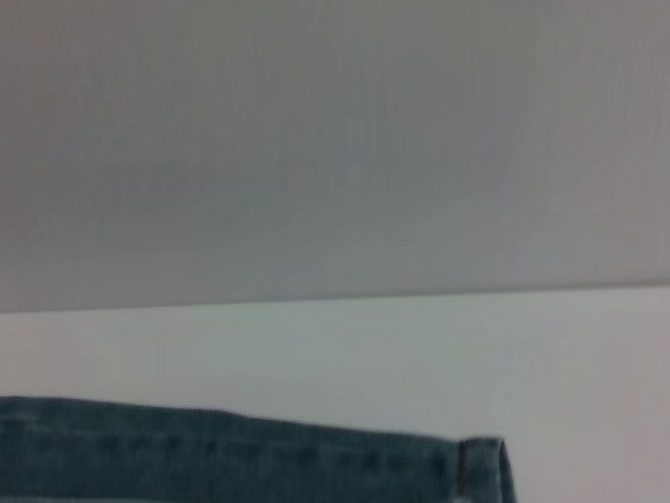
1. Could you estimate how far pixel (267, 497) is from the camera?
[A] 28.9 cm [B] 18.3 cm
A
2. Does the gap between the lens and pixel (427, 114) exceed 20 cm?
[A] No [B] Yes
B
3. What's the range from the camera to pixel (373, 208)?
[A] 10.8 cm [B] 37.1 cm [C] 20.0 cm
B
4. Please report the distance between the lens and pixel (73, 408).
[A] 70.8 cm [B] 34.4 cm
B
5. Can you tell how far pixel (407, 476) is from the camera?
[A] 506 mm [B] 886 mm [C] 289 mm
C
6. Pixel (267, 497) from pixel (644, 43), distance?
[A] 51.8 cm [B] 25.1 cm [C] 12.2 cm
B
